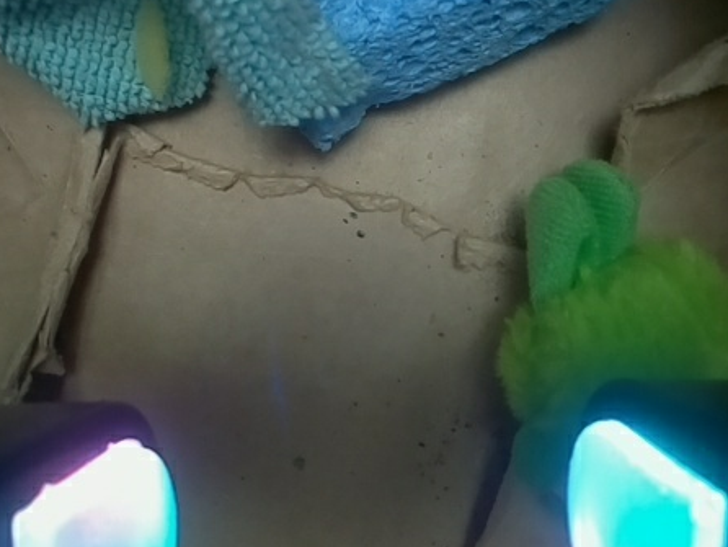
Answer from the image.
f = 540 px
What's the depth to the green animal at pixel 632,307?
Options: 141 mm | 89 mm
89 mm

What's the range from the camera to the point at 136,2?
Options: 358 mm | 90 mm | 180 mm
90 mm

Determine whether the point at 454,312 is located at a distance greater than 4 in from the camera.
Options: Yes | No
Yes

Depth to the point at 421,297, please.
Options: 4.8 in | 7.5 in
4.8 in

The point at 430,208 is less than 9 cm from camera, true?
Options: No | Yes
No

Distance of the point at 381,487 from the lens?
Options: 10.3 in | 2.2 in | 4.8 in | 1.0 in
4.8 in

